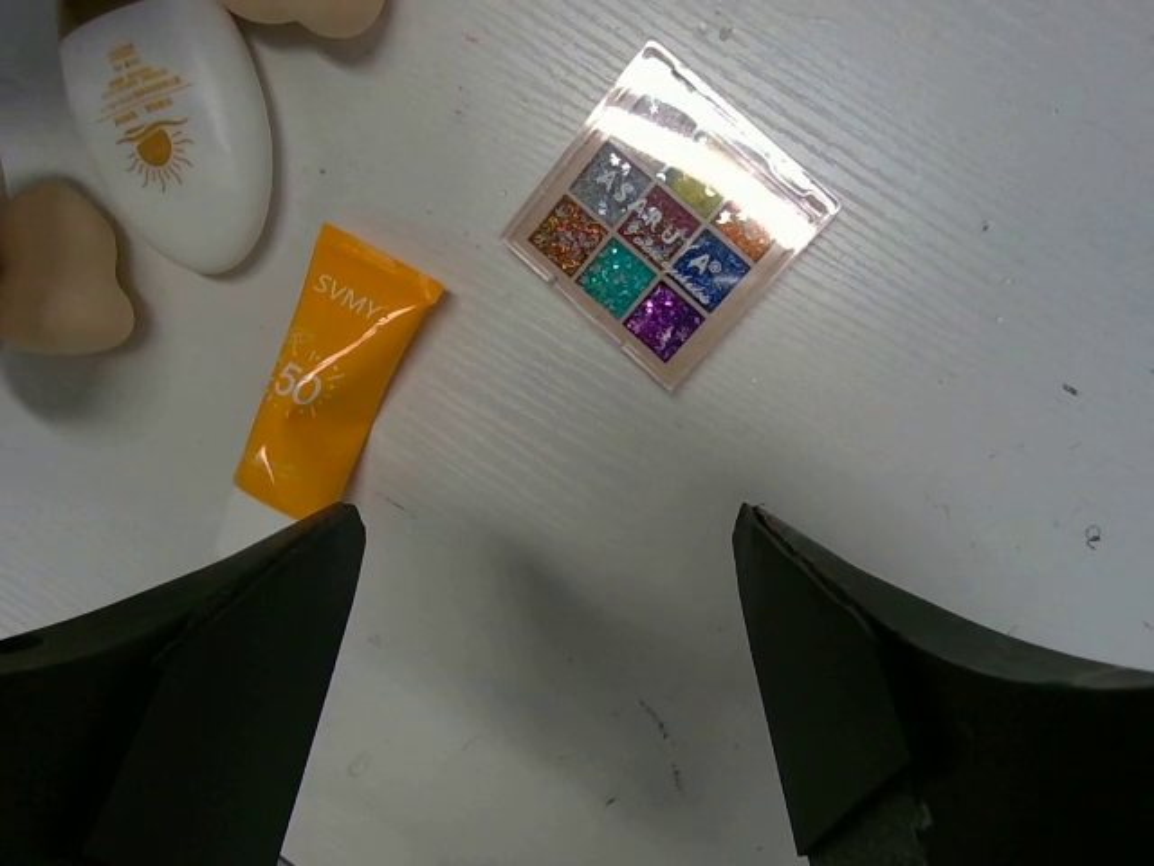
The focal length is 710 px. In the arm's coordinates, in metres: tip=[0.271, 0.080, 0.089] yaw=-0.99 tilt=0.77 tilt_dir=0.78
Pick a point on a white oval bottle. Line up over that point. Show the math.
White oval bottle: at (163, 85)
Where the gripper would land: (604, 462)
Error right in the image ≈ -0.130 m
Error up in the image ≈ 0.112 m
Image right, in the arm's axes = (cos(yaw), sin(yaw)) = (cos(-0.99), sin(-0.99)) = (0.549, -0.836)
Image up, in the arm's axes = (-sin(yaw), cos(yaw)) = (0.836, 0.549)
Move = error right × image right + error up × image up = -0.130 × (0.549, -0.836) + 0.112 × (0.836, 0.549) = (0.022, 0.170) m
Target = tip + move = (0.271, 0.080) + (0.022, 0.170) = (0.293, 0.250) m
Length of the move = √(0.022² + 0.170²) = 0.171 m
Lined up to begin with (within 0.02 m)? 0.171 ≥ 0.02, so no
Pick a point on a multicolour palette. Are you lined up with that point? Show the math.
Multicolour palette: at (671, 215)
Where the gripper would land: (604, 462)
Error right in the image ≈ 0.019 m
Error up in the image ≈ 0.075 m
Image right, in the arm's axes = (cos(yaw), sin(yaw)) = (cos(-0.99), sin(-0.99)) = (0.549, -0.836)
Image up, in the arm's axes = (-sin(yaw), cos(yaw)) = (0.836, 0.549)
Move = error right × image right + error up × image up = 0.019 × (0.549, -0.836) + 0.075 × (0.836, 0.549) = (0.073, 0.025) m
Target = tip + move = (0.271, 0.080) + (0.073, 0.025) = (0.344, 0.105) m
Length of the move = √(0.073² + 0.025²) = 0.077 m
Lined up (within 0.02 m)? 0.077 ≥ 0.02, so no
